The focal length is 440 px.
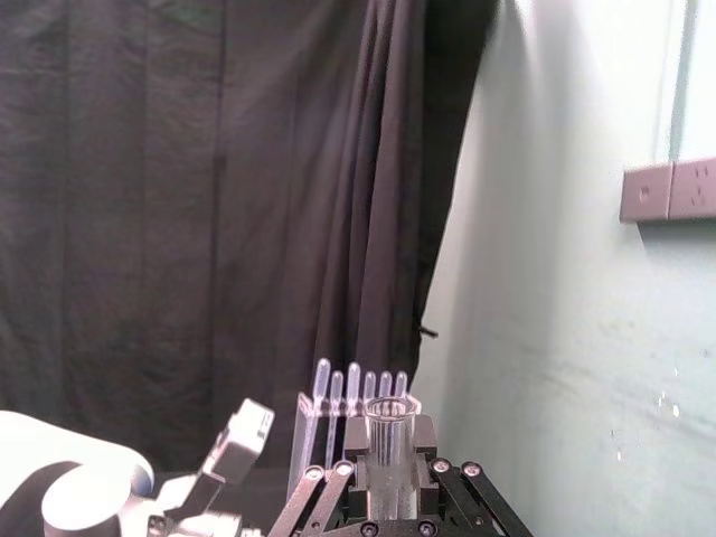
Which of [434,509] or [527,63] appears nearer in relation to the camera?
[434,509]

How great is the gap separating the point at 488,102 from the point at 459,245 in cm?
43.4

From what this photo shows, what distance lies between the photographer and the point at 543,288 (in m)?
0.997

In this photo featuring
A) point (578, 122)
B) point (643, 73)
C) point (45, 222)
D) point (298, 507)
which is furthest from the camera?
point (45, 222)

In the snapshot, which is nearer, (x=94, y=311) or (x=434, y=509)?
(x=434, y=509)

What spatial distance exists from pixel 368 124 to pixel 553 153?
1.432 ft

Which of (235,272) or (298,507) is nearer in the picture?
(298,507)

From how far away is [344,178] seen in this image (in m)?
1.113

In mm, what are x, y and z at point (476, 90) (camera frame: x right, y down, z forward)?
(359, -586, 1384)

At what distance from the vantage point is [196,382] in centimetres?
117.4

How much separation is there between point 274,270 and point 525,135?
74.7cm

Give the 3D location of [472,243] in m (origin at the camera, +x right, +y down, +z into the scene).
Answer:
(0.326, -0.095, 1.303)

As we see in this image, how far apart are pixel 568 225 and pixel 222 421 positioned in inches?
39.29

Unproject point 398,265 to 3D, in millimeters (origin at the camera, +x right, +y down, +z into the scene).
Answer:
(79, -21, 956)

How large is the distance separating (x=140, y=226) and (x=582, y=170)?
1.056 metres

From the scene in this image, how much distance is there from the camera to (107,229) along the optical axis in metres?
1.101

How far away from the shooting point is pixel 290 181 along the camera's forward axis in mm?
1207

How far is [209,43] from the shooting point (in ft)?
3.726

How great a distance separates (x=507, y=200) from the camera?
1164 mm

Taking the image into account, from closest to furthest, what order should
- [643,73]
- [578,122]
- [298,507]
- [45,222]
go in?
1. [298,507]
2. [643,73]
3. [578,122]
4. [45,222]

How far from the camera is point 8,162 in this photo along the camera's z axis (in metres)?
1.037

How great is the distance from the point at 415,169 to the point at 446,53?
0.484 m

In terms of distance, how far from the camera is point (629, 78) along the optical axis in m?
0.842
